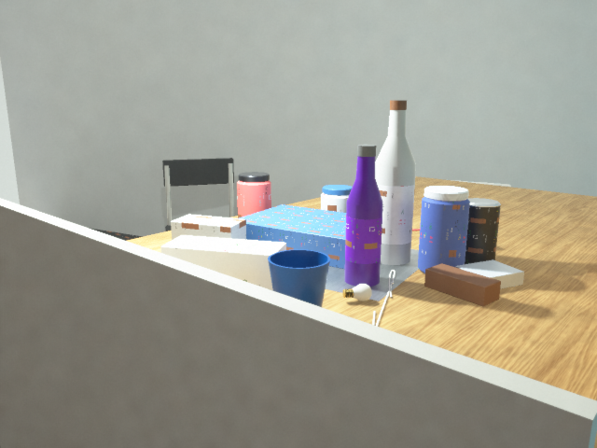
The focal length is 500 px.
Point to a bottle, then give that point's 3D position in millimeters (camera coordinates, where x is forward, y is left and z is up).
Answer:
[396, 189], at (913, -179, 63)

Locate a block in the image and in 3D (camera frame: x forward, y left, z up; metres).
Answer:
(463, 284), at (0.780, -0.255, -0.093)

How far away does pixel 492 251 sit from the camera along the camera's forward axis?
0.92 metres

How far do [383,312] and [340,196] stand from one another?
1.557 feet

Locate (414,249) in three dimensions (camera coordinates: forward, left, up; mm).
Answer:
(1047, -242, -53)

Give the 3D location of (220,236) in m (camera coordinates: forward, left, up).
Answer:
(0.955, 0.148, -0.024)

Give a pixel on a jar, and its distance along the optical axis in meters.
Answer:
[443,227], 0.855 meters

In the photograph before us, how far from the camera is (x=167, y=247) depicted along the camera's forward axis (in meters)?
0.81

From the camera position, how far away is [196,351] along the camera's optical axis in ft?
1.54

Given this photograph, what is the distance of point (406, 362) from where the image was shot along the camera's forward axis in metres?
0.32

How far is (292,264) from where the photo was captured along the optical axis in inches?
29.00

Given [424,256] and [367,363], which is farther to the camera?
[424,256]

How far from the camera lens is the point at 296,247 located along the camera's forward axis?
97.1 cm

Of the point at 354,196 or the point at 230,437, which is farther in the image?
the point at 354,196

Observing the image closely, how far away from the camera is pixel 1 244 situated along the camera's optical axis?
771 mm

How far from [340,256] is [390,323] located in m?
0.24

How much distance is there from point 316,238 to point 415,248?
240 mm

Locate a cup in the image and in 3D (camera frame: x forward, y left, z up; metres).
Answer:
(299, 278), at (0.661, -0.002, -0.072)

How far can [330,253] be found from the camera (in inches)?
36.71

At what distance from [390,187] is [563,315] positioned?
0.35 m

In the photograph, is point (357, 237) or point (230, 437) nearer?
point (230, 437)
